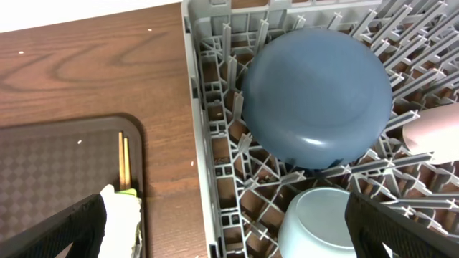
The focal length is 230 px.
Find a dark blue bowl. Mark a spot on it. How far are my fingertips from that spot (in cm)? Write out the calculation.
Where the fingertips would meet: pixel (226, 213), depth ≈ 9.5 cm
Dark blue bowl: pixel (318, 92), depth ≈ 27.9 cm
Ahead = object depth - fingertip depth = 27.9 - 9.5 = 18.4 cm
Right of the fingertips ≈ 10.9 cm
Down from the fingertips ≈ -7.8 cm
Total distance = √(ahead² + right² + down²) = √(18.4² + 10.9² + (-7.8)²) = 22.8 cm
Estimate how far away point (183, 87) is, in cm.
39.2
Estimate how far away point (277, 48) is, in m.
0.303
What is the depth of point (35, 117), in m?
0.371
